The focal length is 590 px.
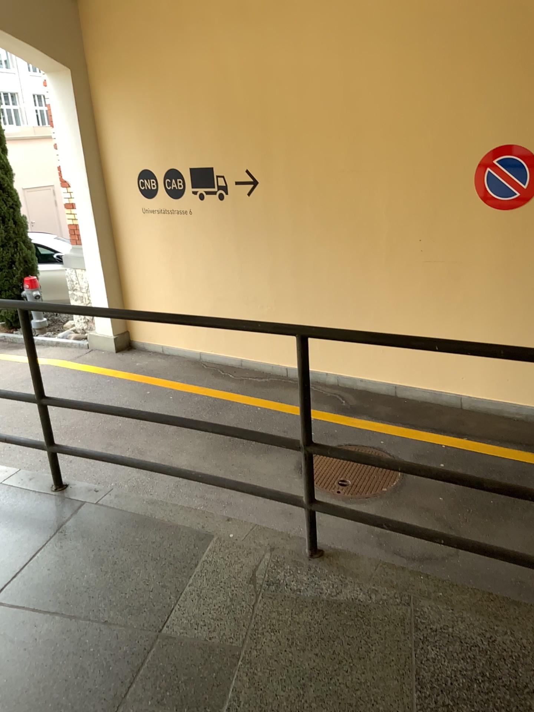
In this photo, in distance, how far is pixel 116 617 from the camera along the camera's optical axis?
80.9 inches

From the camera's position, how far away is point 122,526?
8.36 ft

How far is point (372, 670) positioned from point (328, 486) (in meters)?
2.57

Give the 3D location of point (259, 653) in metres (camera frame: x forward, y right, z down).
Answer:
(1.88, -0.02, 0.97)

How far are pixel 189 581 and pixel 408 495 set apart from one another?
2313 millimetres

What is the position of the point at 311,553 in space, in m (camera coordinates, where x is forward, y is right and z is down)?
(2.30, 0.18, 0.80)

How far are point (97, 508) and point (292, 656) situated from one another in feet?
3.97

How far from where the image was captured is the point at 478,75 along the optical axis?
459 cm

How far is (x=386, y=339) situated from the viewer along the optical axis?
2.02 m

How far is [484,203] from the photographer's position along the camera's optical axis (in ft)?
15.8

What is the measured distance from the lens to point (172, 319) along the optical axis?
2.26 meters

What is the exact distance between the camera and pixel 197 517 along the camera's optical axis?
8.55 ft

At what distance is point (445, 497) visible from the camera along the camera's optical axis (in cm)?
400

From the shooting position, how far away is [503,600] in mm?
2043

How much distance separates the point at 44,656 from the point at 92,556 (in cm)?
48

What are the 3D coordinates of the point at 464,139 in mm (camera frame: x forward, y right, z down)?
(4871, 1635, -1721)

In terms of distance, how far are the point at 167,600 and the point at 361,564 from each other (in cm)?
73
